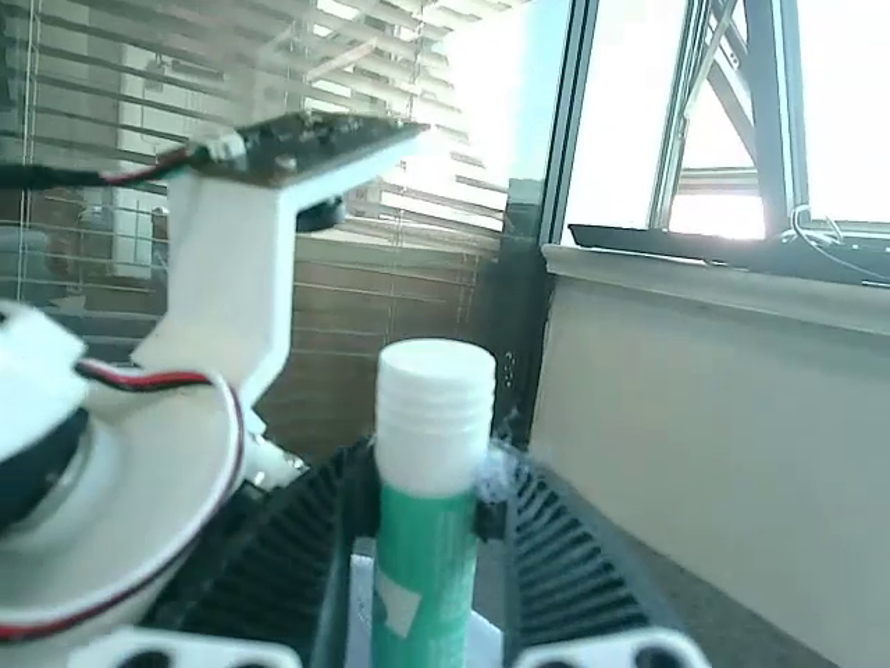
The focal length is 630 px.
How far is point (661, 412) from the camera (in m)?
0.582
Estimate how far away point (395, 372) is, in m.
0.108
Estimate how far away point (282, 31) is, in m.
0.575
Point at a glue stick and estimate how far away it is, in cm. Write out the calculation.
Location: (455, 432)
Edge pixels: (381, 502), (474, 506)
Apparent size = √((474 - 381)² + (506 - 502)²) = 93 px
Real size ≈ 1.7 cm
Distance from the camera = focal length × real size / apparent size = 630 × 1.7 / 93 = 11.5 cm
